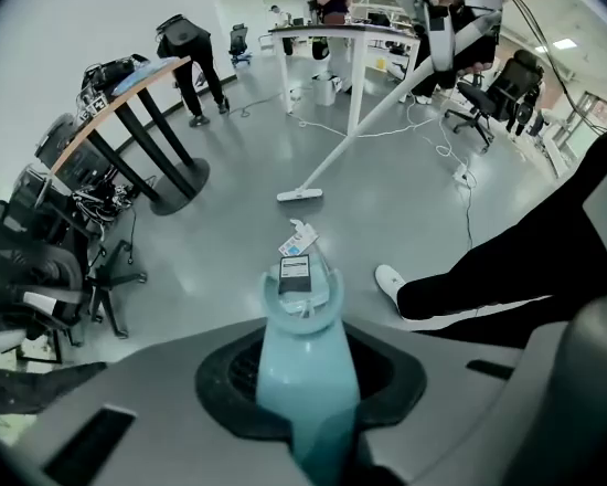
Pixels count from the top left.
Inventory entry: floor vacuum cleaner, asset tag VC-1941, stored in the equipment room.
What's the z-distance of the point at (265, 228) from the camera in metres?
0.876 m
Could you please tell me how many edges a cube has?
Twelve edges
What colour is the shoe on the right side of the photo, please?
The shoe is white.
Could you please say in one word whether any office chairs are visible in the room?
Yes
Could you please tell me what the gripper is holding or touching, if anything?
It is holding a small dark, flat item with a white label at its tip.
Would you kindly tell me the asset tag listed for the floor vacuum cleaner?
The asset tag is VC-1941.
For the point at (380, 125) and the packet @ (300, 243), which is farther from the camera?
The point at (380, 125)
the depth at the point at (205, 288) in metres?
0.776 m
